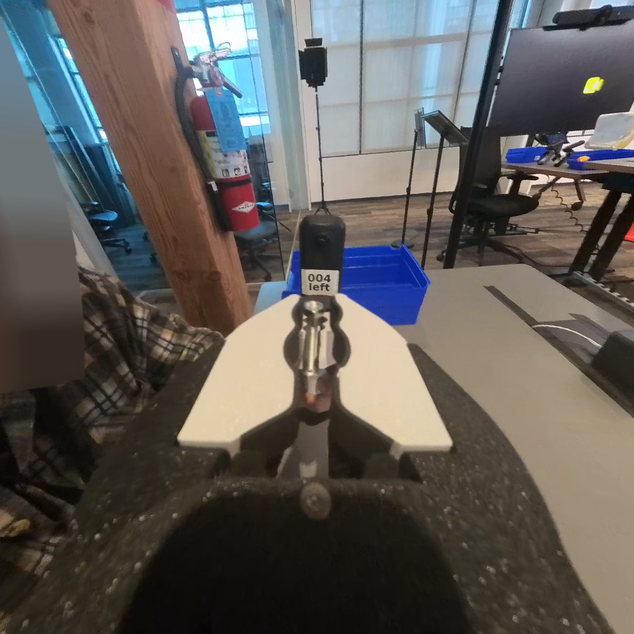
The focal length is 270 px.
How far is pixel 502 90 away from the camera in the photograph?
3095mm

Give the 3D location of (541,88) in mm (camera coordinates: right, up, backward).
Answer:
(2612, 2654, -3092)

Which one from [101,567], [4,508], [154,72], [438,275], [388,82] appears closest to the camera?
[101,567]

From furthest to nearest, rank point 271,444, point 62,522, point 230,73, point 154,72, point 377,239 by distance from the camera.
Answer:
point 230,73 → point 377,239 → point 154,72 → point 62,522 → point 271,444

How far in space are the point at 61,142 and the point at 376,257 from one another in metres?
4.94

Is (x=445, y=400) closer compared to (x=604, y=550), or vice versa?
(x=445, y=400)

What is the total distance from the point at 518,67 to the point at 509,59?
5.57 inches

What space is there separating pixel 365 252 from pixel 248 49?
15.574 feet

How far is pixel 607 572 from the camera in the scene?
0.24m

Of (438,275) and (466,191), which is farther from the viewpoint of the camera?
(466,191)

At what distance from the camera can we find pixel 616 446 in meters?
0.33

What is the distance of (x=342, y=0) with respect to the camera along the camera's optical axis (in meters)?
3.60

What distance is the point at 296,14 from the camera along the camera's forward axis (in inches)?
141.23

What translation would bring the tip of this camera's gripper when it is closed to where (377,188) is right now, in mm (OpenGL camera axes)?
(1103, 2350, -4724)

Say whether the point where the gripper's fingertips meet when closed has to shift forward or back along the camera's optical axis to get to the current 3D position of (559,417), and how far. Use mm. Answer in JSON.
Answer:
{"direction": "forward", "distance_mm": 224}

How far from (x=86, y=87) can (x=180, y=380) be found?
2.616 feet

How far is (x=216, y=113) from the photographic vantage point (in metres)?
0.59

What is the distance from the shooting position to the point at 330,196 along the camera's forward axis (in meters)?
4.88

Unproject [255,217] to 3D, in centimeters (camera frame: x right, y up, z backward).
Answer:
(-17.7, 28.5, -76.3)

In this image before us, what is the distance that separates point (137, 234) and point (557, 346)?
4786 millimetres

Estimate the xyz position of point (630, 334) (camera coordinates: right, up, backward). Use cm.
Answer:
(47.9, -2.6, -40.7)

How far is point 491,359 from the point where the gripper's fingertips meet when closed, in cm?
45.3

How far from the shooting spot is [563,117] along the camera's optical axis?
323.6cm

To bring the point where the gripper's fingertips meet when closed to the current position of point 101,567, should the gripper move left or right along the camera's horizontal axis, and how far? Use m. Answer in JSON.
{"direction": "left", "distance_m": 0.033}

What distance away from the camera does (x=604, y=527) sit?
0.27 m

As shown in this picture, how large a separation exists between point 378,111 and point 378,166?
2.575 ft
